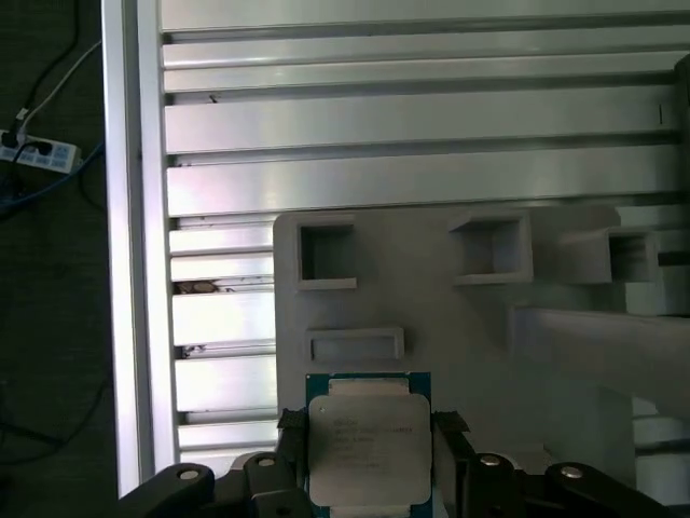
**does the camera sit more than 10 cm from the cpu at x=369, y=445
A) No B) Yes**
B

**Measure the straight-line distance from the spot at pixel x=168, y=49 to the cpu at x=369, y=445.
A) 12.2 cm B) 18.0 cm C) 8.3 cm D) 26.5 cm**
D

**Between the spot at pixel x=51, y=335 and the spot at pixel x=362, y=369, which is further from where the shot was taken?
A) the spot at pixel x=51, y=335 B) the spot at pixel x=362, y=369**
A

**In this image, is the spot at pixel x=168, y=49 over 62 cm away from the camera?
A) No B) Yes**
A

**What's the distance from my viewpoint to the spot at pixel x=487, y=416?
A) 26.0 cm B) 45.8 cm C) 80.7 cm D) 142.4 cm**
A

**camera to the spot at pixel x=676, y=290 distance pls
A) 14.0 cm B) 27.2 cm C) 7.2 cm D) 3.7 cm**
B

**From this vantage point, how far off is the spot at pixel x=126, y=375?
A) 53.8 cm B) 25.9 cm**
B

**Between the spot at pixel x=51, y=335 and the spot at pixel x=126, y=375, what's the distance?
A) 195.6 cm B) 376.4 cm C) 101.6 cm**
C

